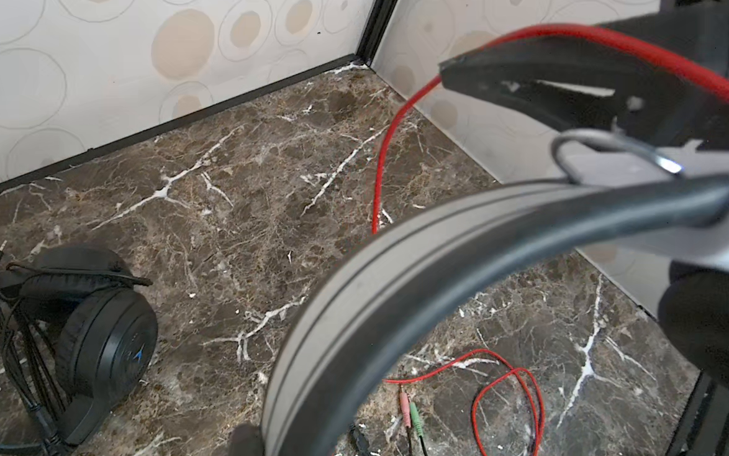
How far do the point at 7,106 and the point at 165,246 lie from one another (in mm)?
247

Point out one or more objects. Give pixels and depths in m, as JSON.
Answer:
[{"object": "black headphones", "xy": [101, 340], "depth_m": 0.318}]

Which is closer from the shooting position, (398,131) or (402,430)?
(402,430)

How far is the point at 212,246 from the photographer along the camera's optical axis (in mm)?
508

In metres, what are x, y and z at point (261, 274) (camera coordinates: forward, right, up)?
(0.516, -0.133, -0.055)

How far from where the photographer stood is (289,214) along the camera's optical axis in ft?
1.909

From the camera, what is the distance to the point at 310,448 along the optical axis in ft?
0.214

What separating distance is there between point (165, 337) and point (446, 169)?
1.696 ft

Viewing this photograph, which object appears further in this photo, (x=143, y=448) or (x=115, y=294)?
(x=143, y=448)

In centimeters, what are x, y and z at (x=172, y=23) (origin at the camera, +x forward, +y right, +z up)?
(51.5, -26.1, 26.1)

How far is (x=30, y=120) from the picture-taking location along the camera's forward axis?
17.55 inches

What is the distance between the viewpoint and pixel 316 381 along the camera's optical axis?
0.069m

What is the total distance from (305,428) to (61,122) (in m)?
0.596

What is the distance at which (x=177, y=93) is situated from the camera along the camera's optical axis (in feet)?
1.976

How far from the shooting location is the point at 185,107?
0.633 meters

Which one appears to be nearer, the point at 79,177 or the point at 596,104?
the point at 596,104

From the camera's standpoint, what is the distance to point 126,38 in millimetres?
477

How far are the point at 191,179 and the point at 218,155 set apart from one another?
60mm
